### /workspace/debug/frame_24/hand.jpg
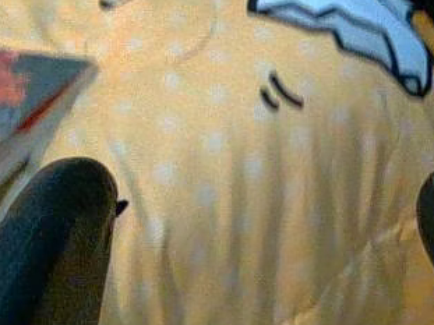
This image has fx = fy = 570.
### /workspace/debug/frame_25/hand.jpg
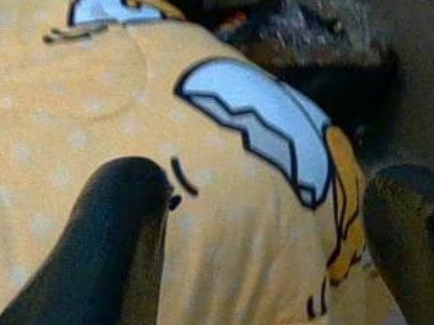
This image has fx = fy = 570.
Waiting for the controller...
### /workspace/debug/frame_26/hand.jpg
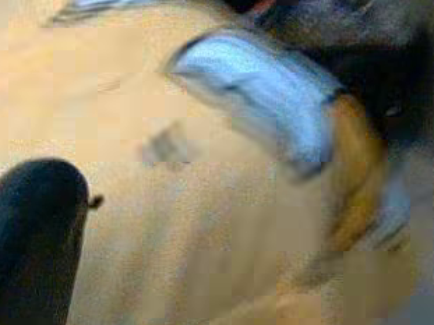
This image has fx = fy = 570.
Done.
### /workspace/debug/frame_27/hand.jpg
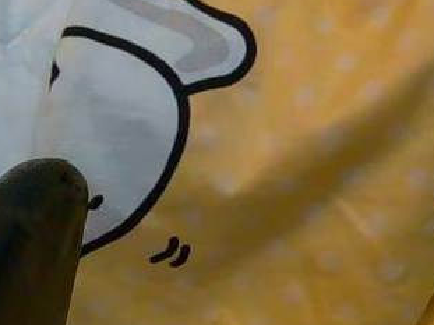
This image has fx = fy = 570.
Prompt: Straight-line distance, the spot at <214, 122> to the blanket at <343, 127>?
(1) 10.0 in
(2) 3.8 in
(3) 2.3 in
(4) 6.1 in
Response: 3

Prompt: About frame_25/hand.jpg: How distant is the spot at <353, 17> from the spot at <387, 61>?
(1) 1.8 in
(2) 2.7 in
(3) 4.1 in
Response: 3

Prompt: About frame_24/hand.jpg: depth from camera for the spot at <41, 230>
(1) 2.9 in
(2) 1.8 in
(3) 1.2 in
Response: 1

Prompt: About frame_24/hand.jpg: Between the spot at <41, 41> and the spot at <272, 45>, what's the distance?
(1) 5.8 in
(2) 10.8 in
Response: 1

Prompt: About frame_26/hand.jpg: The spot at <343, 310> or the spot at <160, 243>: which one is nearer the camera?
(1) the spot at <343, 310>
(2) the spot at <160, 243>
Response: 2

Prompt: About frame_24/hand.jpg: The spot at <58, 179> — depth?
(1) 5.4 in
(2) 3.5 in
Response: 2

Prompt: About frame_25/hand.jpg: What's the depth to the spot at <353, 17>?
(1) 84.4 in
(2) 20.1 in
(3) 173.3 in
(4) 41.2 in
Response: 4

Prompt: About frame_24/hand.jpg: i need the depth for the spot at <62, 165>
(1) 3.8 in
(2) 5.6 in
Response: 1

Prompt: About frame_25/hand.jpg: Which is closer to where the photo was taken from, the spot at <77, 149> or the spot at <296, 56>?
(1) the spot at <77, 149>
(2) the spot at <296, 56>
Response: 1

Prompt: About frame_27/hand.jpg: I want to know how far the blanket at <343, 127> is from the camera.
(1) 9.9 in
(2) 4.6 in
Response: 1

